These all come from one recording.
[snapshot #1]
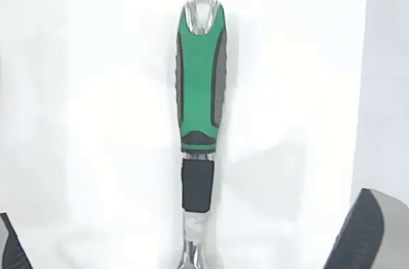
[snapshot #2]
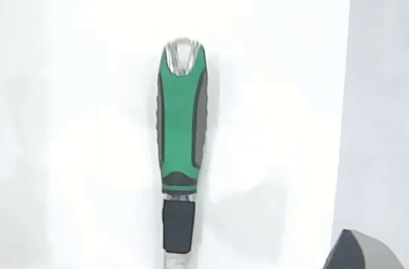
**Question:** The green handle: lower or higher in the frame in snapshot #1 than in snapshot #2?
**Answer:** higher

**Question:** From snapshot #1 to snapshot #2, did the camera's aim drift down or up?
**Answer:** up

